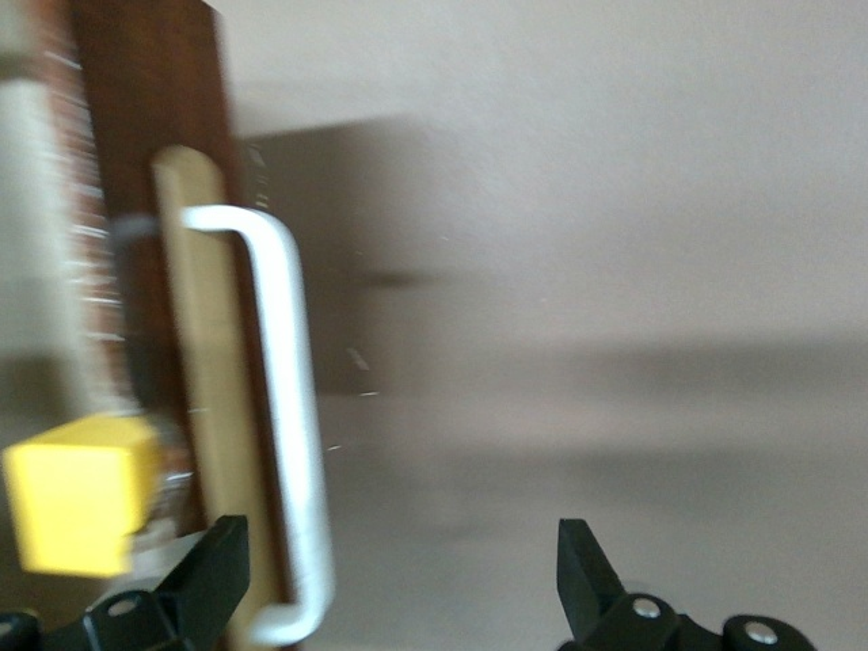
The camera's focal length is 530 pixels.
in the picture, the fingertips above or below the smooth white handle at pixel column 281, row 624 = above
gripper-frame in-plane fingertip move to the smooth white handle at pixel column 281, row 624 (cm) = left by 4.9 and down by 5.2
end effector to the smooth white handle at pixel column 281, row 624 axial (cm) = 3.0
